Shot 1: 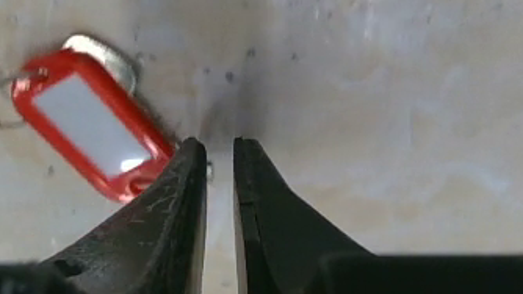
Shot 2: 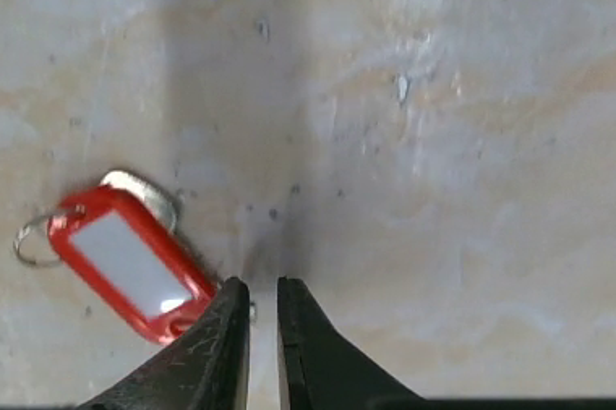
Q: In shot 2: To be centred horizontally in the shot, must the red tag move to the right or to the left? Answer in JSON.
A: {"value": "right"}
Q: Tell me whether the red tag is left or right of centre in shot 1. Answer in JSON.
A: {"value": "left"}
